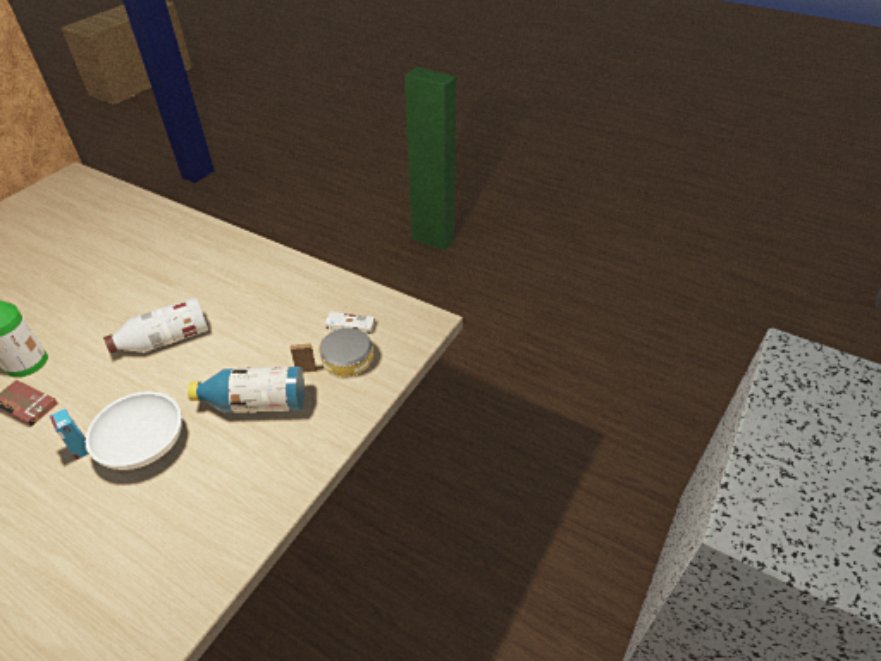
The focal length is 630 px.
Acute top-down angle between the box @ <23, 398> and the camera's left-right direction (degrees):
26 deg
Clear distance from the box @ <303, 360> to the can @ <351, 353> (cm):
1.0 centimetres
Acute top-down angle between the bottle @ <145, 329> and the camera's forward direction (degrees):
61 deg
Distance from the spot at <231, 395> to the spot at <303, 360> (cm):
12.8 centimetres
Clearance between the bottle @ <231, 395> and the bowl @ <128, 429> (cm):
1.8 centimetres
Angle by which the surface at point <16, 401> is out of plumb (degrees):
89 deg
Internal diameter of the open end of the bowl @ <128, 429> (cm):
12.1 centimetres
